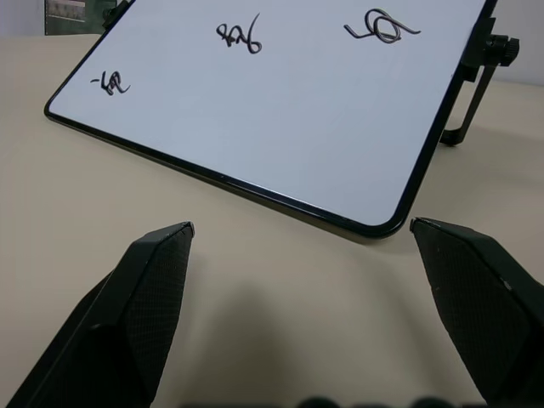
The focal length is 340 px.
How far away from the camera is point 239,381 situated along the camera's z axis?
0.317 ft

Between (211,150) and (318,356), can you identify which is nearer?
(318,356)

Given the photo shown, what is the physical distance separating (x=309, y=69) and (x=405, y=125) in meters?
0.059

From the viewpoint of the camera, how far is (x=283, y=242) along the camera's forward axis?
0.472ft

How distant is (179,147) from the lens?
183 millimetres

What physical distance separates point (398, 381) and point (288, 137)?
11.1 centimetres

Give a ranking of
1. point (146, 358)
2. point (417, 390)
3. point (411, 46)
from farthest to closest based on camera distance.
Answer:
point (411, 46) > point (417, 390) > point (146, 358)

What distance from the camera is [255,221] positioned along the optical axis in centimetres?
15.6

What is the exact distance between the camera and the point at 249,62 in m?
0.190

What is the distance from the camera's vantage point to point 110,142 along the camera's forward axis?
8.54 inches

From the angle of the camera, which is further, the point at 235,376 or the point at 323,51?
the point at 323,51

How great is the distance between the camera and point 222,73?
0.194m

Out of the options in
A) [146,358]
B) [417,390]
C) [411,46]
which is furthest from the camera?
[411,46]

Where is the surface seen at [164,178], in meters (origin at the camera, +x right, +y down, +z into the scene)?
(-0.056, -0.013, 0.183)

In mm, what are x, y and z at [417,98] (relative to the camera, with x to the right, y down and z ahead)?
(68, -48, 151)

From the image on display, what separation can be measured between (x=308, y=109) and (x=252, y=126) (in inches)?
1.15

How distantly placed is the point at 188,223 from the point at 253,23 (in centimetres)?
15.2

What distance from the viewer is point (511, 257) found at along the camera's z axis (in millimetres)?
71

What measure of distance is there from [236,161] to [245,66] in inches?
2.43

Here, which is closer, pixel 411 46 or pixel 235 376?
pixel 235 376

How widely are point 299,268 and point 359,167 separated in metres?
0.052

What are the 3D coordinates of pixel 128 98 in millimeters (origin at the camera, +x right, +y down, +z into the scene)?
(-89, -67, 214)

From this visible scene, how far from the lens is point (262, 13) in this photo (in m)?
0.197
